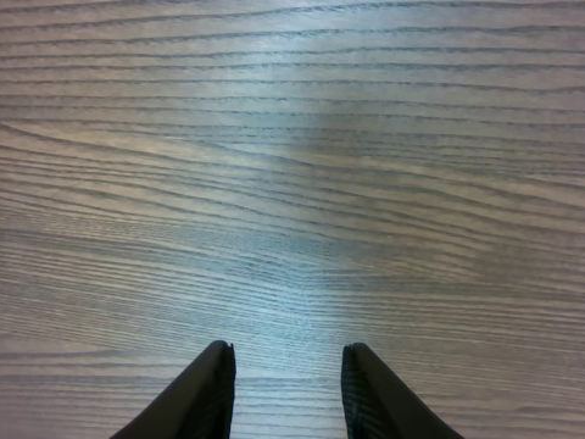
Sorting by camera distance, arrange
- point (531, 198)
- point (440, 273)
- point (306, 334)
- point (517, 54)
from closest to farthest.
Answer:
point (517, 54)
point (531, 198)
point (440, 273)
point (306, 334)

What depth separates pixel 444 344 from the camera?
27.2 centimetres

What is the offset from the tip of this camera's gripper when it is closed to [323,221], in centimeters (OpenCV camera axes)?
(2.1, -3.3, 15.3)

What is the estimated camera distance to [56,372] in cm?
30.9

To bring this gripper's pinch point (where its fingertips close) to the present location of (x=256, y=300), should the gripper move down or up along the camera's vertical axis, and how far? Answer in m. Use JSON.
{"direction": "down", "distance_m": 0.021}

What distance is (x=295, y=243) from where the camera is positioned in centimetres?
25.4

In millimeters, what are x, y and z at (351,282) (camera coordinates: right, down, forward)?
(39, 41, 261)

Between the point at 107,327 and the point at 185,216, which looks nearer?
the point at 185,216

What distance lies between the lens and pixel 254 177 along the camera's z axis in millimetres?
241

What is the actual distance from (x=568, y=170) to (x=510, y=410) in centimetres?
17.7

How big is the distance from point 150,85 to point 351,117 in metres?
0.12

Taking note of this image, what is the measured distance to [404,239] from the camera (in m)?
0.25

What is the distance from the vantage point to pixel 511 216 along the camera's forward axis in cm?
23.8

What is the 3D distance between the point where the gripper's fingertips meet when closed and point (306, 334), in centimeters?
18.9

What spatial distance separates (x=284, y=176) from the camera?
24.0 centimetres

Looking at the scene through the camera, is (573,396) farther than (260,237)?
Yes

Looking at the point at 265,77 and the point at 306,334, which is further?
the point at 306,334

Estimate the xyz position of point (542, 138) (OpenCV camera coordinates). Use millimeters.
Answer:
(140, -45, 221)

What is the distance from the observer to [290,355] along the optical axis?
0.28 metres

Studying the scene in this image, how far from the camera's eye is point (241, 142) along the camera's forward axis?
0.23 meters

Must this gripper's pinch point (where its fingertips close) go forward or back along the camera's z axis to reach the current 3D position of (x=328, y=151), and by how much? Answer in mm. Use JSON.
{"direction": "forward", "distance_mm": 138}

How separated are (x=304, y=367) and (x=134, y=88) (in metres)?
0.22

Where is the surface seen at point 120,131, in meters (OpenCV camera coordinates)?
(-0.105, -0.054, 0.237)

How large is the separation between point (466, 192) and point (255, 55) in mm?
145

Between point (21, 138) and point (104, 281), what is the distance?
0.11 m

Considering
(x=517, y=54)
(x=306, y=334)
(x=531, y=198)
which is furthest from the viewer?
(x=306, y=334)
